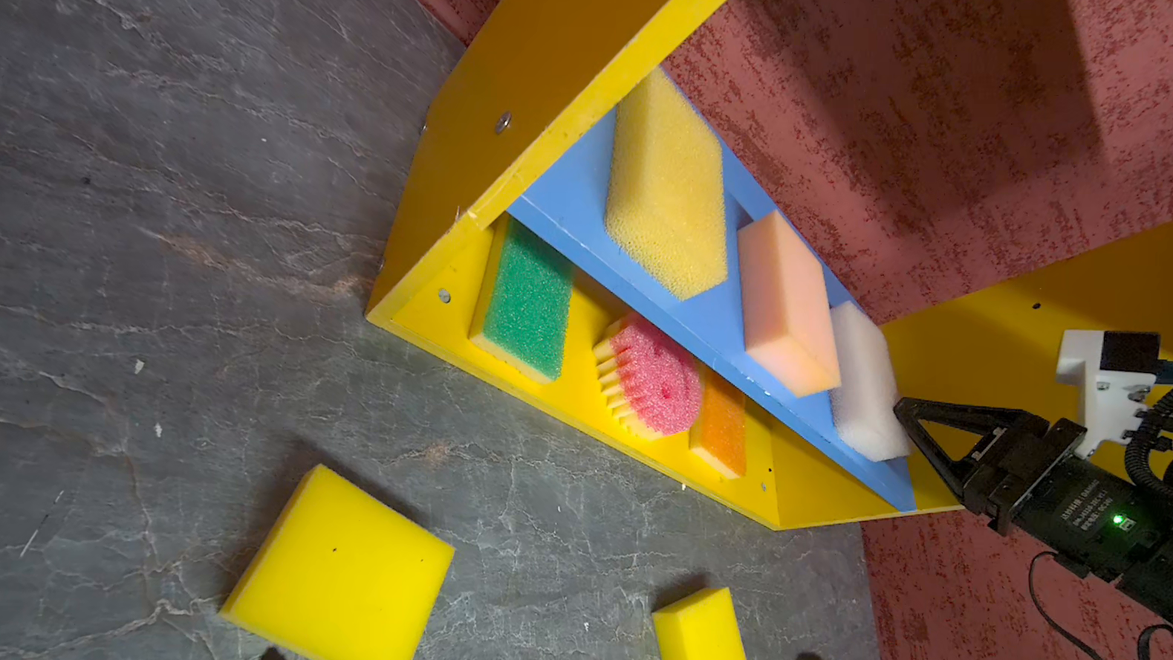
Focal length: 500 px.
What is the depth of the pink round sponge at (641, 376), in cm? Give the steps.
Actual span ≈ 10.4 cm
Edge pixels: (599, 344), (695, 419)
Span in the image = √((695 - 599)² + (419 - 344)²) = 122 px
Distance from the camera = focal length × actual span / span in the image = 500 × 10.4 / 122 = 42.6 cm
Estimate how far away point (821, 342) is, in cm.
33.5
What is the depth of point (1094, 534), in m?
0.31
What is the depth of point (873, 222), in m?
0.58
